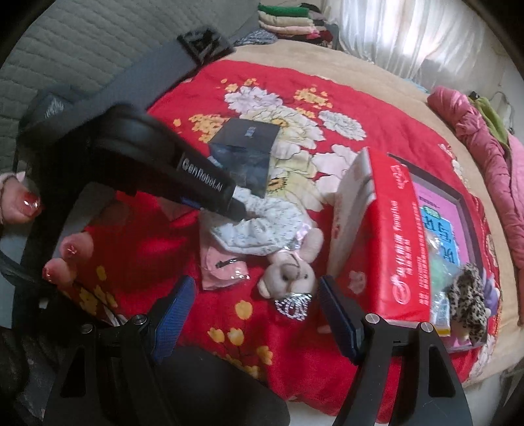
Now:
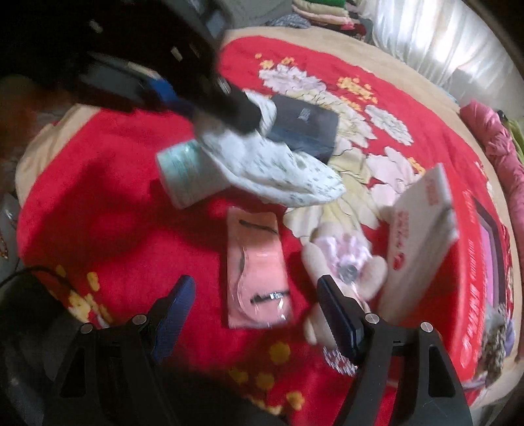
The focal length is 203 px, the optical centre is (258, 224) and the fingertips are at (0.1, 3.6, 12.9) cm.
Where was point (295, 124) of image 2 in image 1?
[242, 141]
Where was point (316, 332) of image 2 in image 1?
[268, 288]
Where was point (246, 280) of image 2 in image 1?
[212, 251]
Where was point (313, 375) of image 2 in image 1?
[274, 328]
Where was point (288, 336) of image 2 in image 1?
[248, 294]
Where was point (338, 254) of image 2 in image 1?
[282, 230]
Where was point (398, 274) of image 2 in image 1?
[336, 241]
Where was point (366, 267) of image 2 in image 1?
[306, 237]
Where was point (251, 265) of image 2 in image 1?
[215, 240]
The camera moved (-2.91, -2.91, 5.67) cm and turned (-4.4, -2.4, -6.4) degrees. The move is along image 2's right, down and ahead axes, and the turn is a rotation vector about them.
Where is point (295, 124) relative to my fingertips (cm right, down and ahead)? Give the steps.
In image 1: (242, 141)
Lens distortion: too large to triangulate
Estimated depth ≈ 15.2 cm
Right of the camera ≈ 3.1 cm
Down from the camera ≈ -8.3 cm
Offset = (right, down, depth) - fingertips = (3.1, -8.3, 15.2) - (0.1, 3.6, 12.9) = (3.0, -11.9, 2.3) cm
Would closing now pinch that exact spot? no
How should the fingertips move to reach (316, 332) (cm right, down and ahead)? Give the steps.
In image 1: (268, 288)
Lens distortion: too large to triangulate
Estimated depth ≈ 11.6 cm
Right of the camera ≈ 3.8 cm
Down from the camera ≈ 7.1 cm
Offset = (right, down, depth) - fingertips = (3.8, 7.1, 11.6) - (0.1, 3.6, 12.9) = (3.7, 3.5, -1.3) cm
Would closing now pinch that exact spot? no
